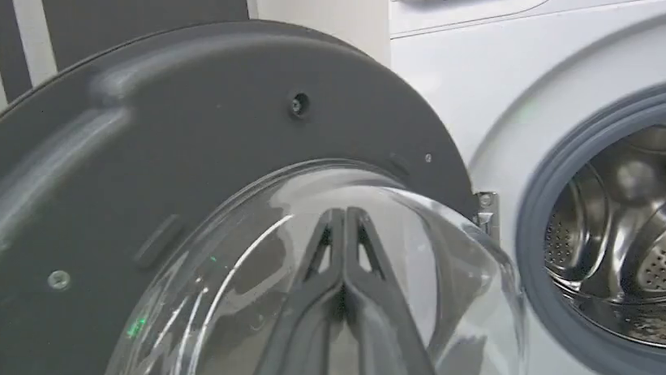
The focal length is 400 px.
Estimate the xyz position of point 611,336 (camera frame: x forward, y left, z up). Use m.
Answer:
(0.424, -0.318, -0.171)

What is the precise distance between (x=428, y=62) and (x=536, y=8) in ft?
0.381

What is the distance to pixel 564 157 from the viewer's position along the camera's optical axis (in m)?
0.400

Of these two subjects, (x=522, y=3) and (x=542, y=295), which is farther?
(x=542, y=295)

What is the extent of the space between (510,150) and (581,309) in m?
0.203

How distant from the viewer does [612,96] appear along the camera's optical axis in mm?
364

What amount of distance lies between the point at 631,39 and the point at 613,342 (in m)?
0.327

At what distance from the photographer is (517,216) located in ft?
1.448

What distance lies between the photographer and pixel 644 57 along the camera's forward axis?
0.340 m

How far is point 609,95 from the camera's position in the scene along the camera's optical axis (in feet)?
1.196

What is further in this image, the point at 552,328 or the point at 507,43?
the point at 552,328

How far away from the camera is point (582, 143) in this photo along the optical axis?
15.27 inches

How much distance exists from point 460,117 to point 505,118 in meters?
0.048

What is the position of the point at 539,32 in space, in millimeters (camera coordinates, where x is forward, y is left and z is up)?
(370, -199, 150)

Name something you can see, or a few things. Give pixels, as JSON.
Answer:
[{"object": "door", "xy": [41, 184]}]

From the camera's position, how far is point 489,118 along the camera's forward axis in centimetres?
41.5

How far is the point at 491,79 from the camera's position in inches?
15.93
